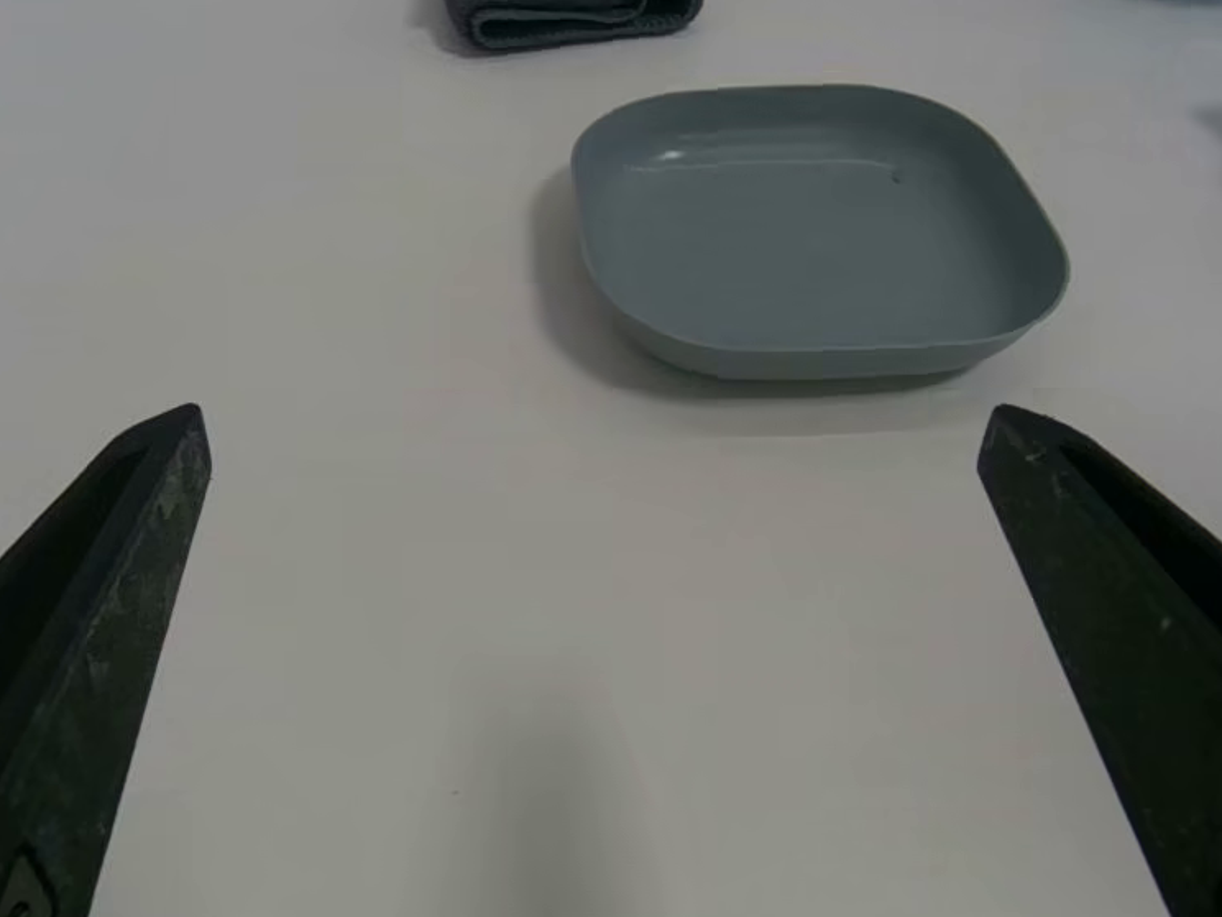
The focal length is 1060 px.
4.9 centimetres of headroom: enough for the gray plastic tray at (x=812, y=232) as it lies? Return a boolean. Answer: True
